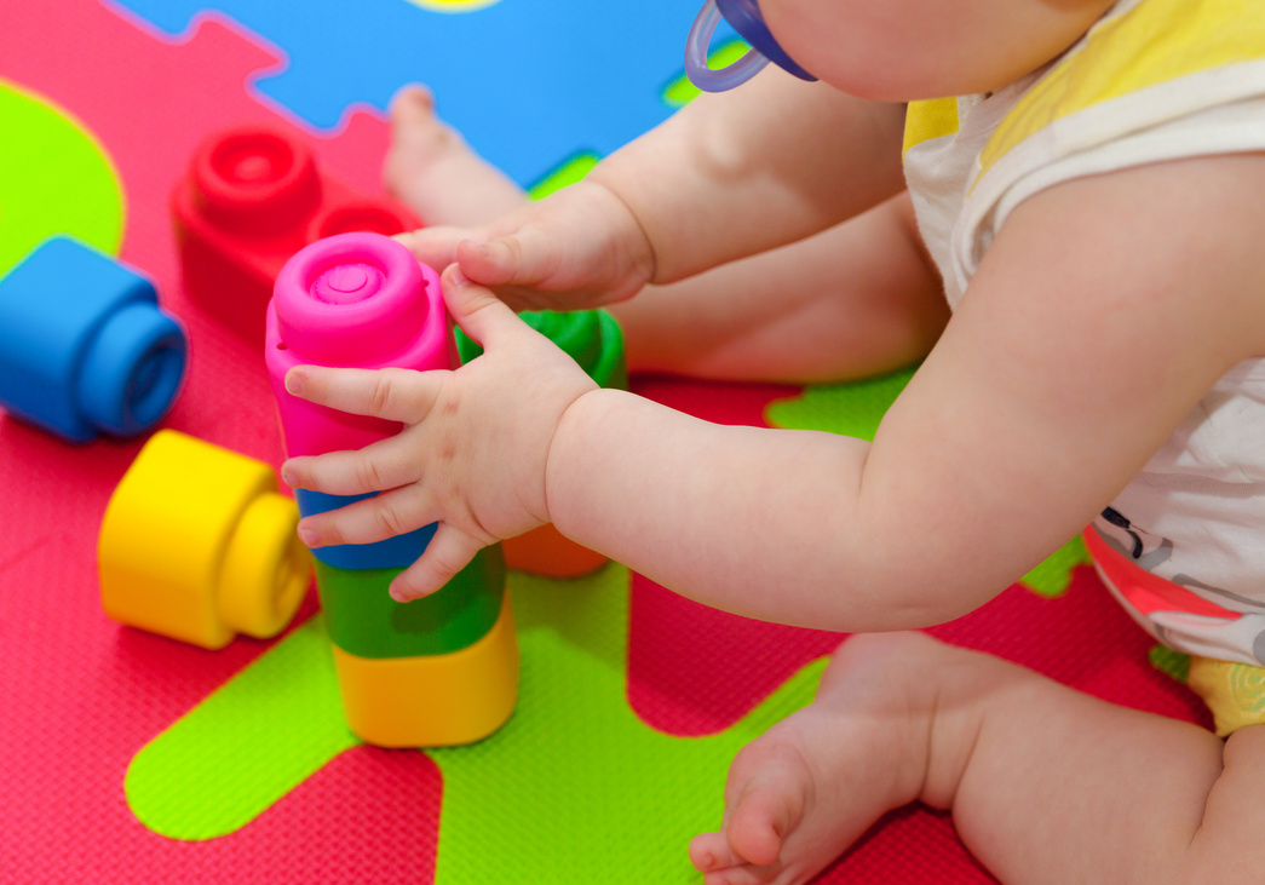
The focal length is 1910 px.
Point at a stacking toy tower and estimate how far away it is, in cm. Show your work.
Location: (367, 628)
Edge pixels: (329, 237), (440, 742)
Apparent span = √((440 − 329)² + (742 − 237)²) = 517 px
True span ≈ 15.0 cm
Distance from the camera = focal length × true span ÷ apparent span = 1910 × 15.0 ÷ 517 = 55.4 cm
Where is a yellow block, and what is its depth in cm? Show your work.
Location: (201, 546)
Edge pixels: (122, 478), (287, 622)
Apparent span = √((287 − 122)² + (622 − 478)²) = 219 px
True span ≈ 6.9 cm
Distance from the camera = focal length × true span ÷ apparent span = 1910 × 6.9 ÷ 219 = 60.2 cm
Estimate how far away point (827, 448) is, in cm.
50.6
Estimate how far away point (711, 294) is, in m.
0.683
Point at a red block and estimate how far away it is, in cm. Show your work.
Location: (260, 220)
Edge pixels: (179, 258), (341, 182)
Apparent span = √((341 − 179)² + (258 − 182)²) = 179 px
True span ≈ 6.3 cm
Distance from the camera = focal length × true span ÷ apparent span = 1910 × 6.3 ÷ 179 = 67.2 cm
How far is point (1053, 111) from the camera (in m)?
0.470
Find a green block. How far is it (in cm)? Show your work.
Location: (415, 619)
Edge pixels: (326, 618), (500, 602)
Apparent span = √((500 − 326)² + (618 − 602)²) = 175 px
True span ≈ 5.2 cm
Distance from the camera = focal length × true span ÷ apparent span = 1910 × 5.2 ÷ 175 = 56.8 cm
